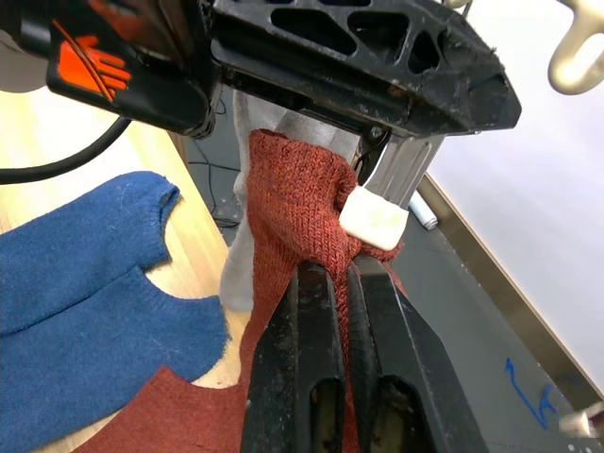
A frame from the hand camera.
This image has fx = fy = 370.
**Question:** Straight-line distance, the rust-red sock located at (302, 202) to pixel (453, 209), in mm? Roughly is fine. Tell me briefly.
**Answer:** Somewhere around 1152 mm.

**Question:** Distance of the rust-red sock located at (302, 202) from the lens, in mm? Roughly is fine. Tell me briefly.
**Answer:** Roughly 91 mm from the viewpoint.

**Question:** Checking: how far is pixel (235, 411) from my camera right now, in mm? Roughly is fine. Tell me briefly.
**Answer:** Maybe 249 mm.

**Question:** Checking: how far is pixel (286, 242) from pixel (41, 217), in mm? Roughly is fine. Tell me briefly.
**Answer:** About 289 mm, straight-line.

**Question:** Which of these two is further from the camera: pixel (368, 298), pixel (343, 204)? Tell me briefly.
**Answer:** Pixel (343, 204).

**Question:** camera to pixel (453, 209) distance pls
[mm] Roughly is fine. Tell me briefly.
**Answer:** It's 1143 mm away.

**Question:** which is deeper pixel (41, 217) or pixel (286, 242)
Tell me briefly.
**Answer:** I think pixel (41, 217).

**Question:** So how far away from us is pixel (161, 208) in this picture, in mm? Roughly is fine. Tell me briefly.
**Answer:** I'd estimate 316 mm.

